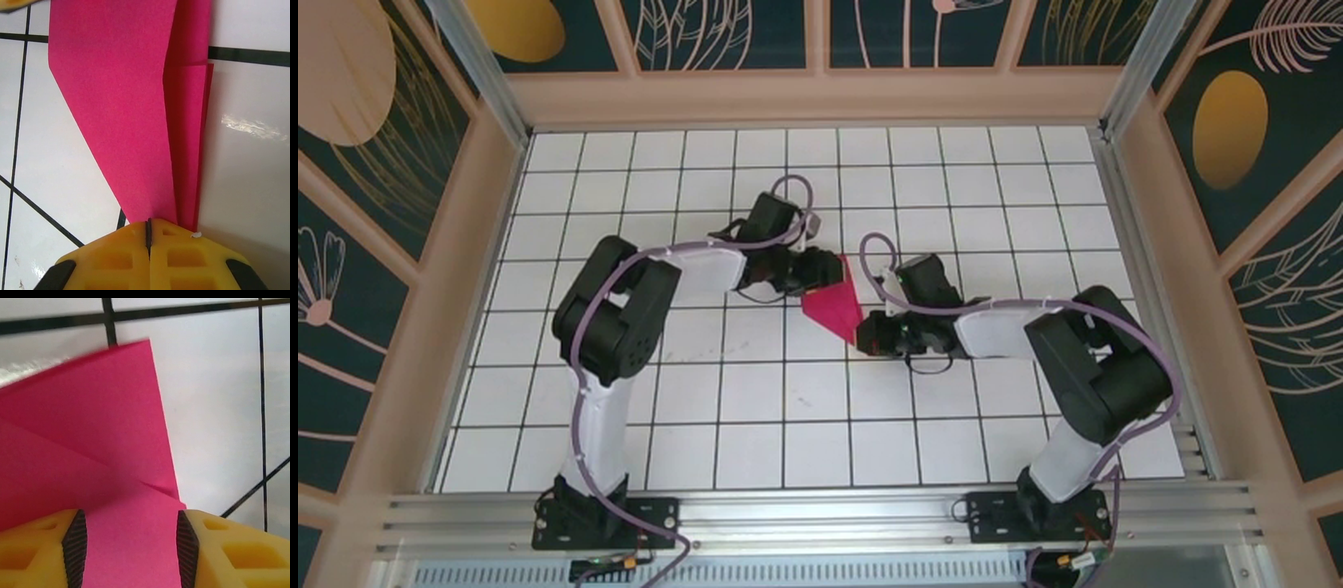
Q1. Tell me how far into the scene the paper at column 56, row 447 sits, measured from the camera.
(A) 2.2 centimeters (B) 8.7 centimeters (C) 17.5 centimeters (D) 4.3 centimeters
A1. (B)

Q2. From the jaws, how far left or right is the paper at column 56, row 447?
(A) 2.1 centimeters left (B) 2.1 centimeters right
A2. (A)

